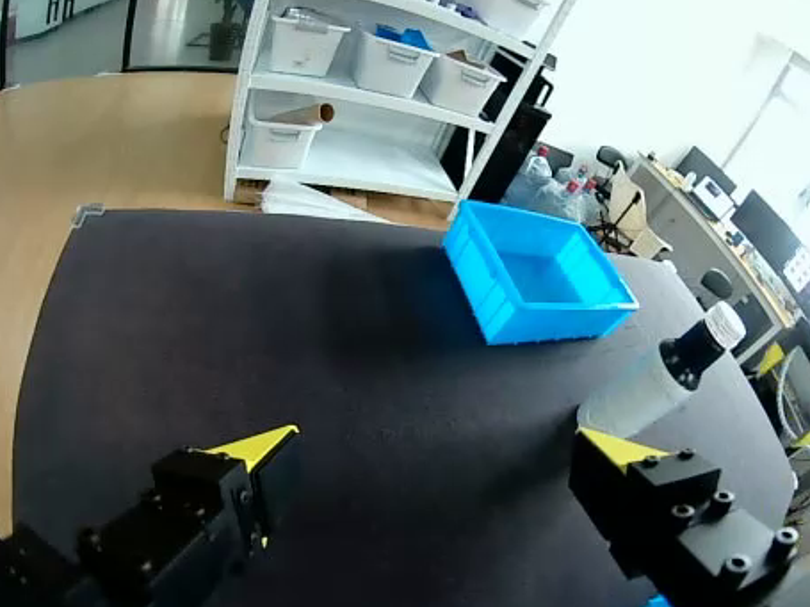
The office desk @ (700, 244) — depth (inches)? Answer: 81.7
